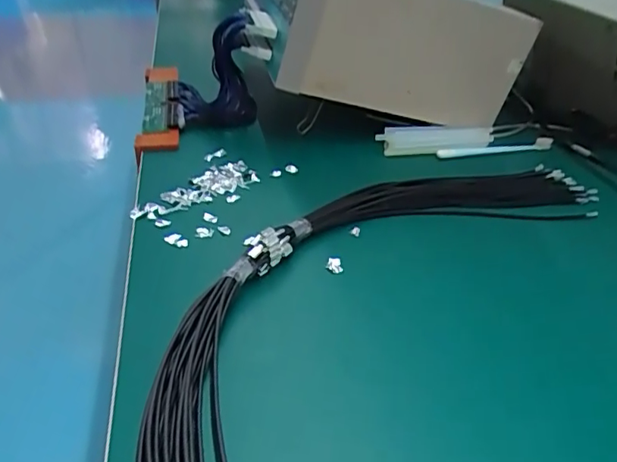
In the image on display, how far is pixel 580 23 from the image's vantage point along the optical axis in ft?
2.30

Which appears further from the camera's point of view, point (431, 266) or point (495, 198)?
point (495, 198)

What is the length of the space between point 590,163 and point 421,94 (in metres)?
0.27

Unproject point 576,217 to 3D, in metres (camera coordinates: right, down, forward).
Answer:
(0.310, -0.015, 0.613)

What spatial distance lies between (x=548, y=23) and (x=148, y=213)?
0.54 meters

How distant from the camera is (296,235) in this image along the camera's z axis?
54.7 centimetres

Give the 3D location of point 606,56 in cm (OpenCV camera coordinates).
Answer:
(43.4, -25.5, 77.3)

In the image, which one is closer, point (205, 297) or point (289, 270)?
point (205, 297)

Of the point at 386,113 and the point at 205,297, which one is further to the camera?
the point at 386,113

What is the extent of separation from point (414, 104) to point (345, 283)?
326 millimetres

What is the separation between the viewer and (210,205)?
2.058 feet

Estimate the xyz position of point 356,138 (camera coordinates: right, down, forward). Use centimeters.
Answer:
(7.1, -13.7, 78.5)

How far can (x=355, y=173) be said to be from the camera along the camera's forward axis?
2.763 feet

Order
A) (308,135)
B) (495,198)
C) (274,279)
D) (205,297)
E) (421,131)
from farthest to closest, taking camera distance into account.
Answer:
(308,135) → (421,131) → (495,198) → (274,279) → (205,297)

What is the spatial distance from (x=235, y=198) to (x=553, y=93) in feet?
1.72

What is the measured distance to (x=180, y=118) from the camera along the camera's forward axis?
81.1cm

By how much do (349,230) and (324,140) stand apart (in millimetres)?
269

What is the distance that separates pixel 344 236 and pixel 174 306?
0.21 m

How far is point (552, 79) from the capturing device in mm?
785

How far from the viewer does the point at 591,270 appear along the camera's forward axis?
528mm

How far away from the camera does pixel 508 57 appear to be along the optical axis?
0.66 meters

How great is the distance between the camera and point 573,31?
70.1cm

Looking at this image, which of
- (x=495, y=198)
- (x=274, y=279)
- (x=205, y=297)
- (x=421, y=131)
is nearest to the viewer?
(x=205, y=297)
